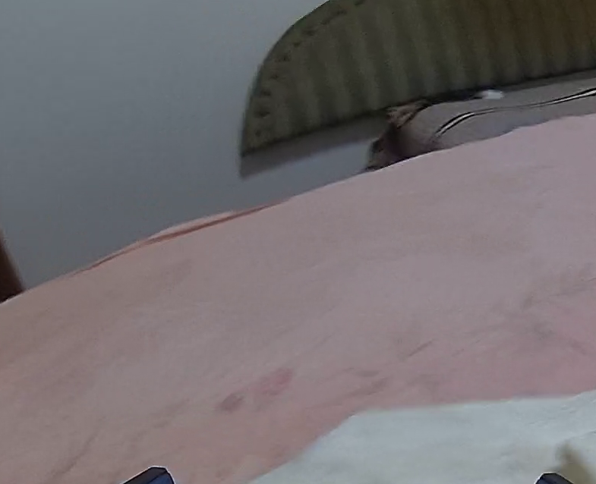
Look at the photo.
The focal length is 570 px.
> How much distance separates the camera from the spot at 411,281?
About 39.0 cm.
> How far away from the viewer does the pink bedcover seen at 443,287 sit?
About 36.7 cm.
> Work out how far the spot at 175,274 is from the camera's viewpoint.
About 54.6 cm.
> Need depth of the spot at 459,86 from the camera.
About 138.6 cm.
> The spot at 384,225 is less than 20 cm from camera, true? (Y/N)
N.
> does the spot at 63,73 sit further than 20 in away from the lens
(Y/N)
Y.
